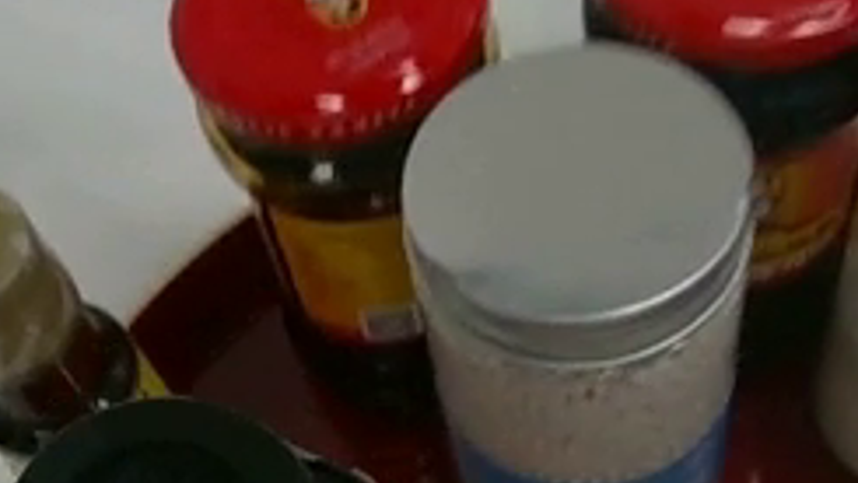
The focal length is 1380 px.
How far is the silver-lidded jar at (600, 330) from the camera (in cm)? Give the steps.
Actual size ≈ 5.5 cm
Opposite edges: (422, 307), (734, 348)
Apparent size = √((734 − 422)² + (348 − 307)²) = 315 px
Distance from the camera = focal length × actual size / apparent size = 1380 × 5.5 / 315 = 24.1 cm
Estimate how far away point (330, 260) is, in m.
0.317
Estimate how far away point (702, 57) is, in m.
0.259
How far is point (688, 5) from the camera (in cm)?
25.8
